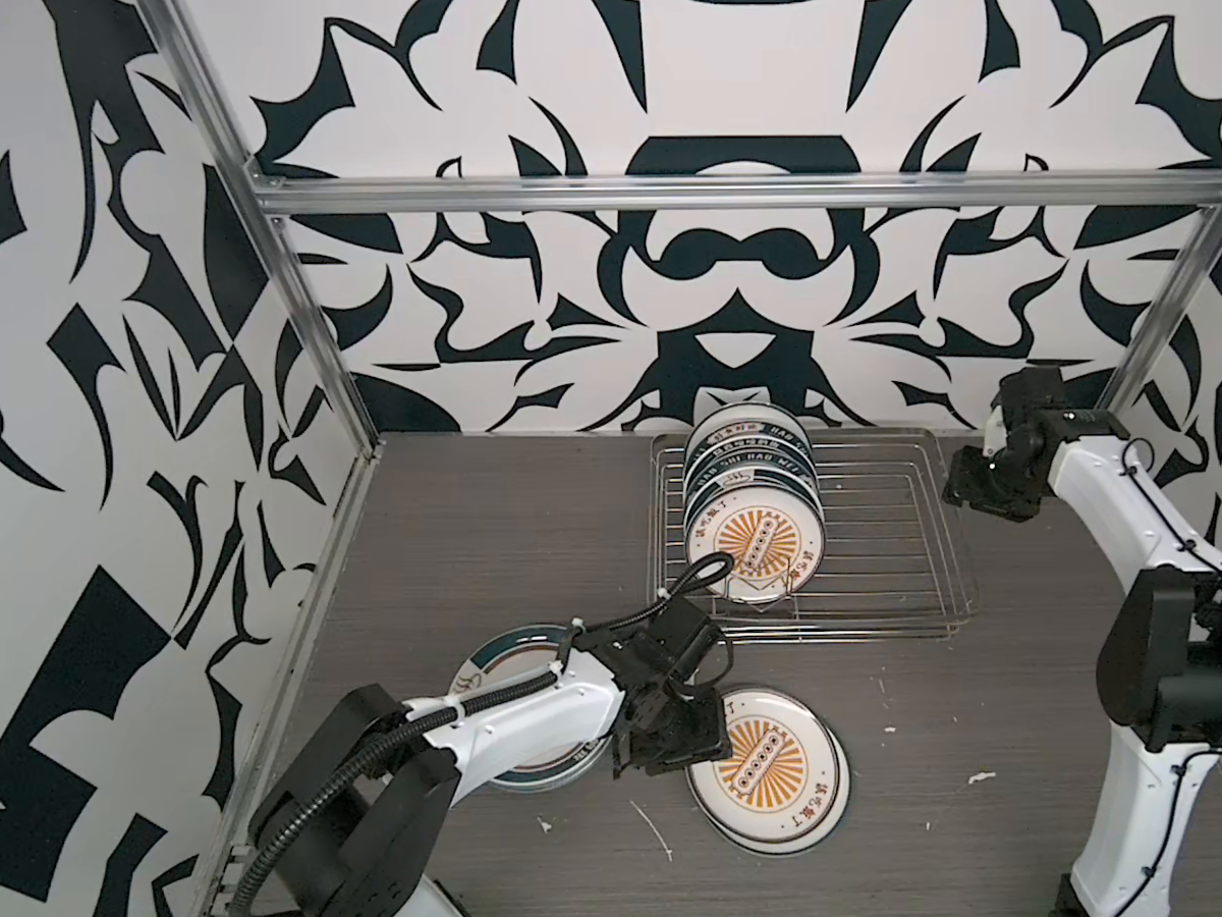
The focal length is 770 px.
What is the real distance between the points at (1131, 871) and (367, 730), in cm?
59.5
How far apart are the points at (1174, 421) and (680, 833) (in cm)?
87.7
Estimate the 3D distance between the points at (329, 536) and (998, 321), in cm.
105.0
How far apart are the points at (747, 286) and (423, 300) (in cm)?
45.4
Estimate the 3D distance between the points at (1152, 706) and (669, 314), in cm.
78.5
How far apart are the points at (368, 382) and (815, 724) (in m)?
0.827
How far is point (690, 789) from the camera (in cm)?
83.4
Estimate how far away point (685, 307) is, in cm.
109.4
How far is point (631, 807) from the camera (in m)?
0.869
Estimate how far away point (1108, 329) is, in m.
1.126
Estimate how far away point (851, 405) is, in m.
1.232
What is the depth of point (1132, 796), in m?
0.603
